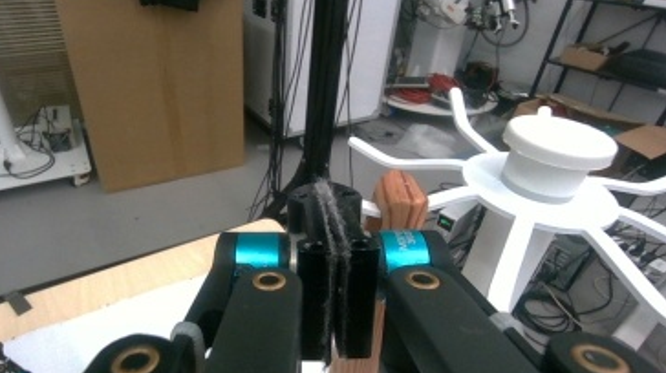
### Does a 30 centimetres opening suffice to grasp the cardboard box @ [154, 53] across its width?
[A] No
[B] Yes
A

